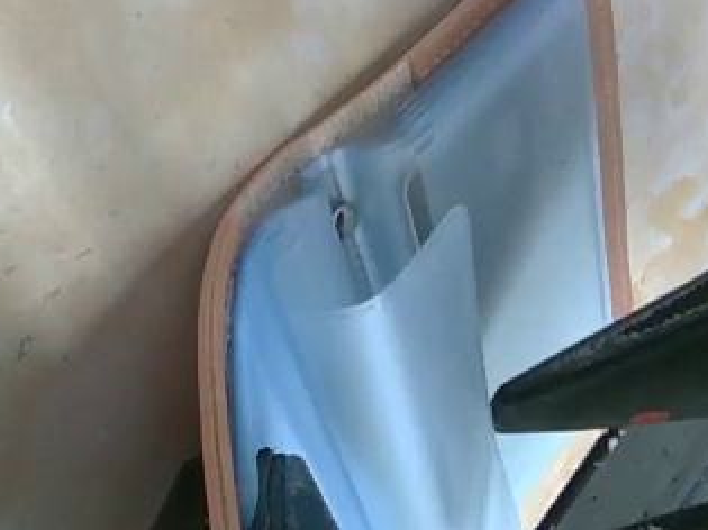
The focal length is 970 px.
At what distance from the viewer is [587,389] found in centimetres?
16.3

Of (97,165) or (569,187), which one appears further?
(569,187)

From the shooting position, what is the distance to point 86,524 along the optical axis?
0.135 m

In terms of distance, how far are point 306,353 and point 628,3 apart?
11.9 centimetres

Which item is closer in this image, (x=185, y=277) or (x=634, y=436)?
(x=185, y=277)

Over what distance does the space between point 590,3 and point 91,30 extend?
117 millimetres

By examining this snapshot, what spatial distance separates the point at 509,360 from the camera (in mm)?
193

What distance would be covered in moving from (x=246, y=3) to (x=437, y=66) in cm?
4.4

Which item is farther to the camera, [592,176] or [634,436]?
[634,436]

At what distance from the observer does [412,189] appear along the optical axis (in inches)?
6.13

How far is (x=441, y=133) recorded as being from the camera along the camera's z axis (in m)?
0.159

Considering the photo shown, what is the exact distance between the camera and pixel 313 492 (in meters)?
0.129

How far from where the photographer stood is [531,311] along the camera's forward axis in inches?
7.70

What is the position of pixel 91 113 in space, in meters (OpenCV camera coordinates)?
(-0.033, -0.019, 0.121)

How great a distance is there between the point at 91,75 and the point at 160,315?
0.117 feet

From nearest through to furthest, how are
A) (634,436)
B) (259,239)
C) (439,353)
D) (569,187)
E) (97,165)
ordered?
(97,165), (259,239), (439,353), (569,187), (634,436)

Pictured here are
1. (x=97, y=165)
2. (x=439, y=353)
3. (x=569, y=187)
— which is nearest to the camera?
(x=97, y=165)

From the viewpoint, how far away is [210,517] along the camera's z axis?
0.118 meters

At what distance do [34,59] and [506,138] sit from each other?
0.088 m

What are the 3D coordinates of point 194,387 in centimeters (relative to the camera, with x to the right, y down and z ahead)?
(-2.4, 1.9, 14.5)

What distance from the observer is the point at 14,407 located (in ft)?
0.396

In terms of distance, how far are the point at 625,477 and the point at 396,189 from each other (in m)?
0.166

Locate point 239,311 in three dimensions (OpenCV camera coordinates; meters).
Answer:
(-0.017, 0.007, 0.139)
